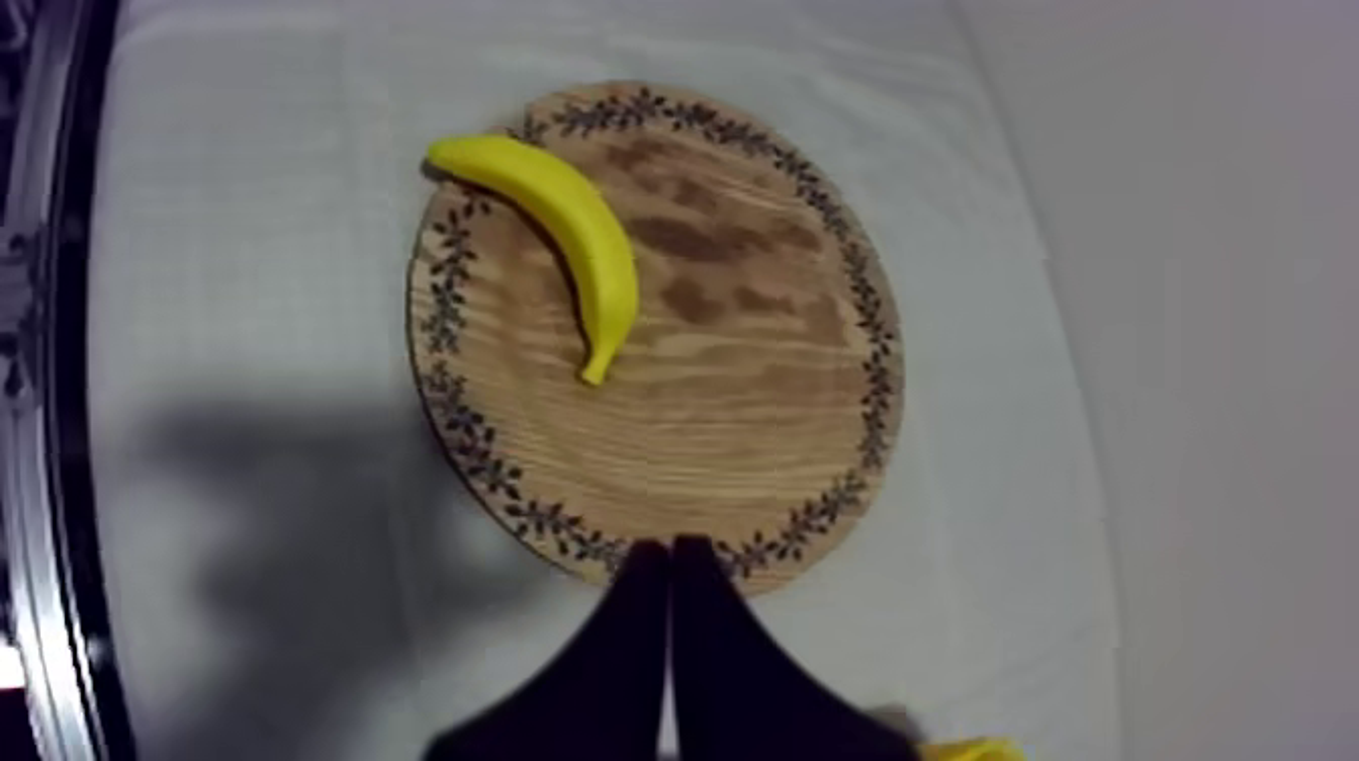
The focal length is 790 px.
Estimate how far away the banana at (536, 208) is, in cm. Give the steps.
Real size ≈ 12.4 cm
Edge pixels: (485, 136), (626, 336)
Size in pixels = √((626 - 485)² + (336 - 136)²) = 245 px
Distance from the camera = focal length · real size / size in pixels = 790 · 12.4 / 245 = 40.0 cm
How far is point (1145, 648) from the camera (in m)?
0.556
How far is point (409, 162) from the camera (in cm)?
38.2
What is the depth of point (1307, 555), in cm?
44.8
